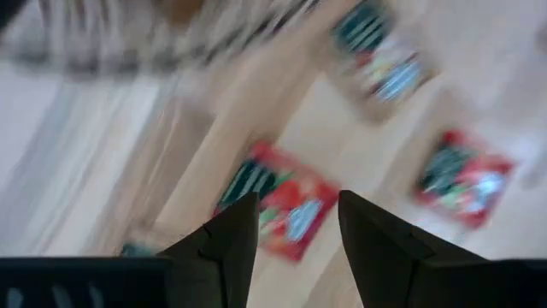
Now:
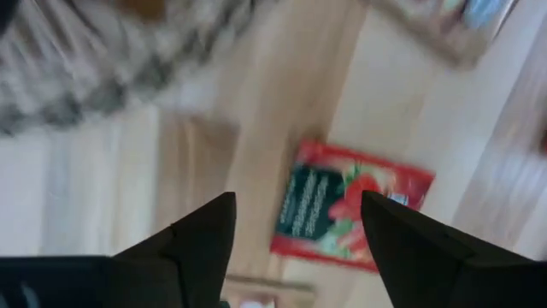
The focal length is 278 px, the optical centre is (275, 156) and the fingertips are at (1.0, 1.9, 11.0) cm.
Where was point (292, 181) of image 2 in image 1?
[241, 169]
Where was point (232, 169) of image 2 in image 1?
[200, 148]
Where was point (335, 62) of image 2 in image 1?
[292, 96]
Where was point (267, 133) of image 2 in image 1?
[233, 128]
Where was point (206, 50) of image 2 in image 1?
[206, 60]
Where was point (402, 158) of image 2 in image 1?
[325, 174]
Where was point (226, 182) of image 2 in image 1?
[192, 158]
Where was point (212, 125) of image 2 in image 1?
[195, 110]
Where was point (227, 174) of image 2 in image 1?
[195, 153]
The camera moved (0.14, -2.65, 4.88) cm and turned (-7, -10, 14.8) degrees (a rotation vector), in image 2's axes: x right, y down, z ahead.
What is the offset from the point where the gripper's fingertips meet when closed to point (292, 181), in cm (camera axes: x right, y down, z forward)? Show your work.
Same point in image 1: (241, 169)
Lens distortion: small
With the camera's turn undone = (241, 169) rotated by (7, 10, -14.8) degrees = (289, 137)
Parallax in y = 137 - 181 = -44 px
Pixels from centre = 137 - 156 = -19 px
Depth = (focal length * move down - pixels from centre * move ahead) / parallax = (278 * (-2.65) - (-19) * 4.88) / (-44) = (-736.7 - (-92.72)) / (-44) = -643.98 / (-44) = 14.6 cm
Right of the camera = (x - centre x) * depth / focal length = (292 - 275) * 14.6 / 278 = 0.9 cm
Down from the camera = (y - centre y) * depth / focal length = (181 - 156) * 14.6 / 278 = 1.3 cm
From the fingertips = (right, down, depth) - fingertips = (0.9, 1.3, 14.6) - (1.0, 1.9, 11.0) = (-0.1, -0.6, 3.6) cm
Would the fingertips close on that exact spot? no
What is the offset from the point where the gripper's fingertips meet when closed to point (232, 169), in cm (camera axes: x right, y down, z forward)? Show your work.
Same point in image 1: (200, 148)
Lens distortion: small
With the camera's turn undone = (200, 148) rotated by (7, 10, -14.8) degrees = (246, 128)
Parallax in y = 128 - 169 = -41 px
Pixels from centre = 128 - 156 = -28 px
Depth = (focal length * move down - pixels from centre * move ahead) / parallax = (278 * (-2.65) - (-28) * 4.88) / (-41) = (-736.7 - (-136.64)) / (-41) = -600.06 / (-41) = 14.6 cm
Right of the camera = (x - centre x) * depth / focal length = (232 - 275) * 14.6 / 278 = -2.3 cm
Down from the camera = (y - centre y) * depth / focal length = (169 - 156) * 14.6 / 278 = 0.7 cm
From the fingertips = (right, down, depth) - fingertips = (-2.3, 0.7, 14.6) - (1.0, 1.9, 11.0) = (-3.3, -1.2, 3.6) cm
Would the fingertips close on that exact spot? no
